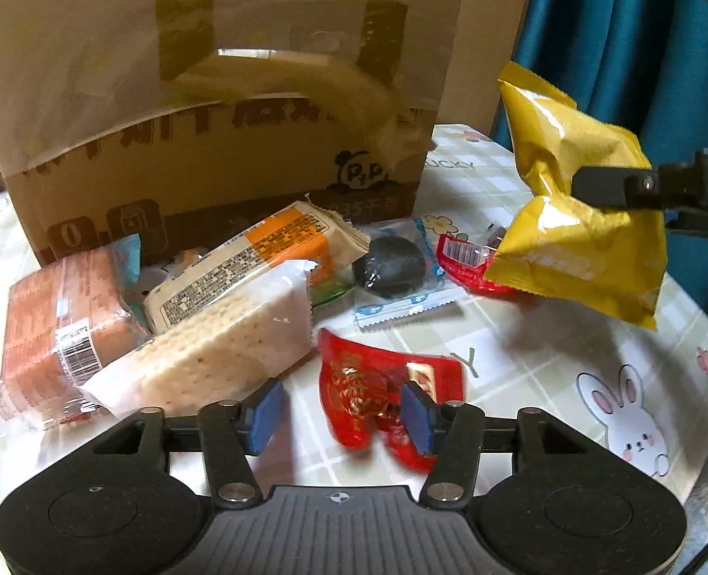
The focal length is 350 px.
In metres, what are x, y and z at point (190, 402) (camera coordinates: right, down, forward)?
(-0.064, 0.045, 0.124)

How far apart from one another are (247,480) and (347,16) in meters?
0.210

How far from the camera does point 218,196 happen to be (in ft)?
0.653

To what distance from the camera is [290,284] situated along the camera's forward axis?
0.147 meters

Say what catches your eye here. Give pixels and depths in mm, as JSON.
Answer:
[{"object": "taped cardboard box", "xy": [206, 126], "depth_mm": 166}, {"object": "orange-labelled pack", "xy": [254, 264], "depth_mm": 161}, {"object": "red wrapper", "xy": [462, 264], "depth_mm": 234}, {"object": "pale cracker pack", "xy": [221, 358], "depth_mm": 129}, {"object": "brown biscuit pack", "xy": [60, 325], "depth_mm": 112}, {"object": "red candy packet", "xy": [372, 391], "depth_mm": 143}]

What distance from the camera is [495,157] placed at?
46.0 centimetres

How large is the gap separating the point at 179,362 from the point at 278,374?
0.063 meters

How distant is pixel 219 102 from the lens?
0.521ft

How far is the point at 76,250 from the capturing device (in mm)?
171

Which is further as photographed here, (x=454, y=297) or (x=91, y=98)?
(x=454, y=297)

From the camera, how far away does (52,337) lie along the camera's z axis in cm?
10.7

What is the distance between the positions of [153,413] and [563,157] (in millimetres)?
188

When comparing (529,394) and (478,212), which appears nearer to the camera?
(529,394)

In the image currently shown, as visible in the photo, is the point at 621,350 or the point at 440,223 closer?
the point at 621,350

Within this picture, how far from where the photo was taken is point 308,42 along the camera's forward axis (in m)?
0.156

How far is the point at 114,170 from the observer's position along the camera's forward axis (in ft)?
0.506

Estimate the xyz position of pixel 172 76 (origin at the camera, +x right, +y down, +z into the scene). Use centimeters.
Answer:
(-8.9, -10.7, 13.6)

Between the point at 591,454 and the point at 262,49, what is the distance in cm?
20.9
